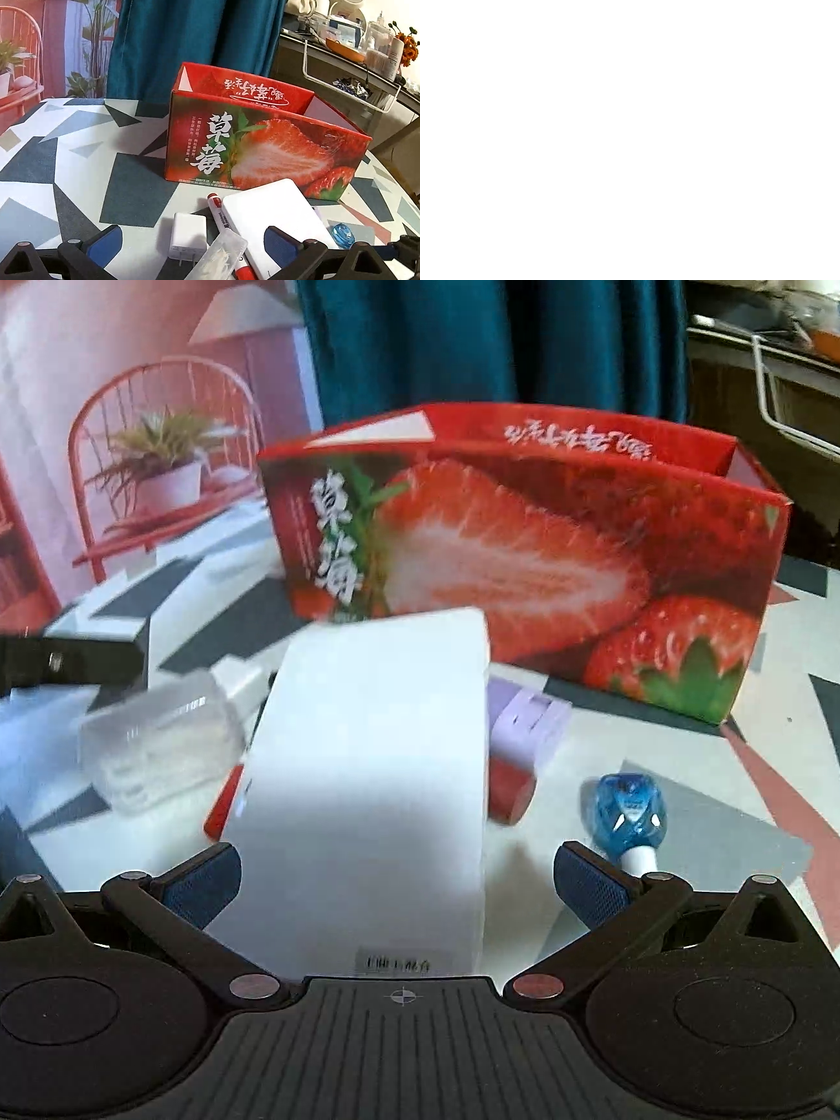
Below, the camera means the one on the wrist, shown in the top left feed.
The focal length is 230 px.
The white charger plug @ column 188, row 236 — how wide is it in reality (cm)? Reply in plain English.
It's about 3.6 cm across.
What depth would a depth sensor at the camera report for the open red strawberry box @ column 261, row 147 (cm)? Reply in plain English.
I'd say 28.7 cm.
